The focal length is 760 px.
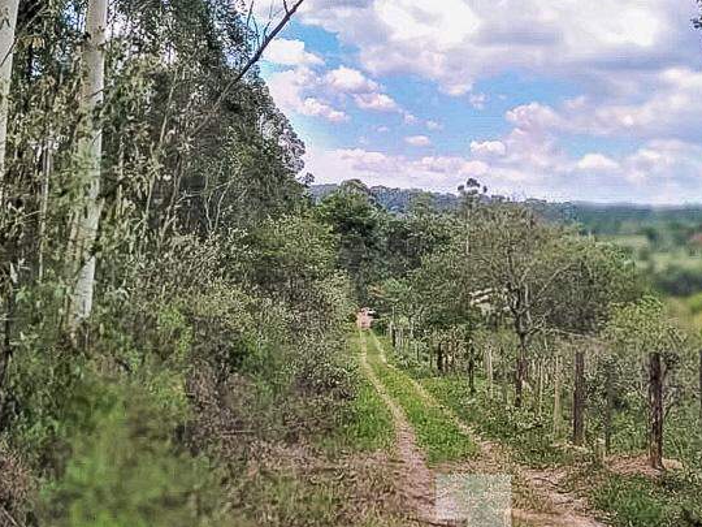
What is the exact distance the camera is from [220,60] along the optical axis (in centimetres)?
1588

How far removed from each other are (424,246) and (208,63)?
68.9 ft

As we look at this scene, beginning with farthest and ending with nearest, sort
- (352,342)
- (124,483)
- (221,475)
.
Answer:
(352,342), (221,475), (124,483)

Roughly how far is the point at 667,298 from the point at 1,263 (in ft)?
12.8

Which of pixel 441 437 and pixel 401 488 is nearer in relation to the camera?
pixel 401 488

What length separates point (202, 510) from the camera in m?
2.65

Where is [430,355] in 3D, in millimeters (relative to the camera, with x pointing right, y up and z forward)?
(2933, -3330, 27253)

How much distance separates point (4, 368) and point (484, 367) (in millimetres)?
18073

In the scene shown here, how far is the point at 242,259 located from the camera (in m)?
13.8

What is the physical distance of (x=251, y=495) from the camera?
375 cm

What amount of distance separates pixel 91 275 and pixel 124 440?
265 cm

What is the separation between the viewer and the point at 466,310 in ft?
70.7

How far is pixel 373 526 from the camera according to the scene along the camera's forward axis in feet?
14.1

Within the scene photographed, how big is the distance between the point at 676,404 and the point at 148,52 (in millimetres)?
10772

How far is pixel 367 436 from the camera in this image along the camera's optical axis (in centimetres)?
922

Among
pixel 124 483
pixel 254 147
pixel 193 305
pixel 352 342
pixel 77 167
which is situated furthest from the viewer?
pixel 352 342

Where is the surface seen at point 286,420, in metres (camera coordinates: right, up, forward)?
(-0.52, -1.32, 6.56)

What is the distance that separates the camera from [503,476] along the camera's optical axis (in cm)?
858

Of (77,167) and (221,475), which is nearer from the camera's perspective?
(221,475)

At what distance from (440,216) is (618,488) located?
25.9 meters

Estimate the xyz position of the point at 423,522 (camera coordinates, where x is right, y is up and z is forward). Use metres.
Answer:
(0.50, -1.76, 5.18)

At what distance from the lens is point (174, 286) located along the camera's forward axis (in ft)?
15.6

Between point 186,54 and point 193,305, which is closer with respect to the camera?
point 193,305
